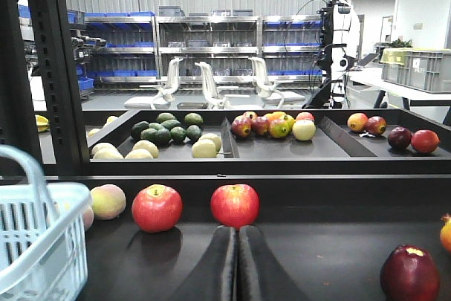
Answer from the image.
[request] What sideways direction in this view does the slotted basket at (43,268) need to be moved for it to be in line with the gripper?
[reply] Right
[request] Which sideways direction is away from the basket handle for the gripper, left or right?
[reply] Right
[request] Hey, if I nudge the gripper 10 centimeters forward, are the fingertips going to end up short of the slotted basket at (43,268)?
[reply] Yes
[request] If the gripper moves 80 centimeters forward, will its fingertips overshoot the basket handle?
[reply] Yes
